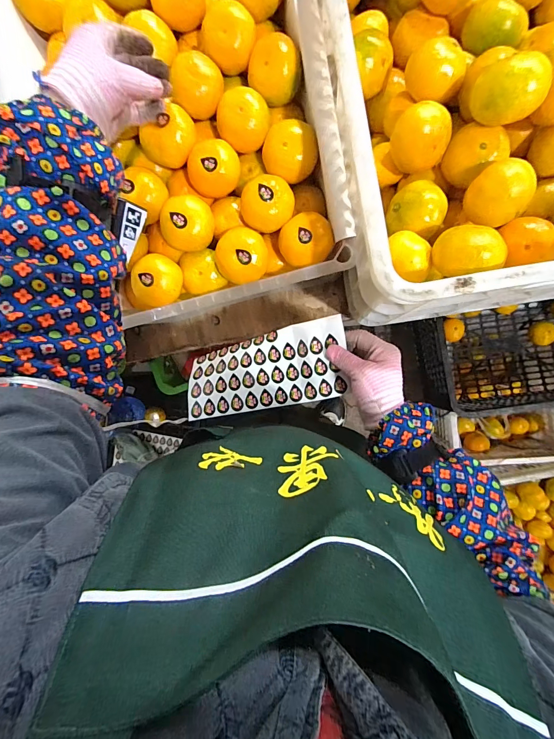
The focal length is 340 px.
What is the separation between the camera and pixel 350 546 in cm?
16.3

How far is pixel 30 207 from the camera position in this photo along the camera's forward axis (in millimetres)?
272

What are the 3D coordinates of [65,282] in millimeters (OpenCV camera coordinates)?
(-173, -71, 277)

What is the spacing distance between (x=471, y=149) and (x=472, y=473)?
0.350 metres

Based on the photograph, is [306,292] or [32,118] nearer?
[32,118]

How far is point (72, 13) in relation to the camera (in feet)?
1.314

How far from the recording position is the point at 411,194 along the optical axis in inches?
14.92

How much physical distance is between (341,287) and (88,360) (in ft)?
1.504

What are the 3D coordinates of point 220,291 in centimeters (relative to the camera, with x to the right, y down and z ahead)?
(-7.9, -10.8, 47.2)

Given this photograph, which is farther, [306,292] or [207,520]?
[306,292]

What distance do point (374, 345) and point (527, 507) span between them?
36.38 inches

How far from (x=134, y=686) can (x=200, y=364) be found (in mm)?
396

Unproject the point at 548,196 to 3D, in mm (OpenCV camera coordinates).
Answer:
(319, -203, 398)

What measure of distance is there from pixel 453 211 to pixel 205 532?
1.454 feet

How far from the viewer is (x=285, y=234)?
0.441 metres

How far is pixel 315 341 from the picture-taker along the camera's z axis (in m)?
0.439

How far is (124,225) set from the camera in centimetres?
34.3

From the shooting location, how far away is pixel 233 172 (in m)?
0.435

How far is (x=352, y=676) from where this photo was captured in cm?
14.4

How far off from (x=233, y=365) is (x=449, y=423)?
2.707 feet

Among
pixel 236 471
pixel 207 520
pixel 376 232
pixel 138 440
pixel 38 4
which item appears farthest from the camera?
pixel 138 440

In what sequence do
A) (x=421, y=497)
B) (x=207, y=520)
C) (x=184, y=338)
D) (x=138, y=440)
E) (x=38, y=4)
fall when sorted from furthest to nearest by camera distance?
(x=138, y=440), (x=184, y=338), (x=38, y=4), (x=421, y=497), (x=207, y=520)

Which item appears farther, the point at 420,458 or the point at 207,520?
the point at 420,458
